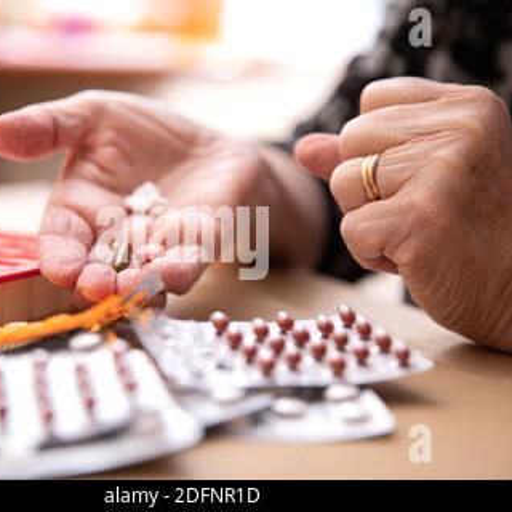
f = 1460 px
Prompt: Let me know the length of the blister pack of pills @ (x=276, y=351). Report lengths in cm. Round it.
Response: 10

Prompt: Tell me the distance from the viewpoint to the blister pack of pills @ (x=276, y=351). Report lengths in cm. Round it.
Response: 50

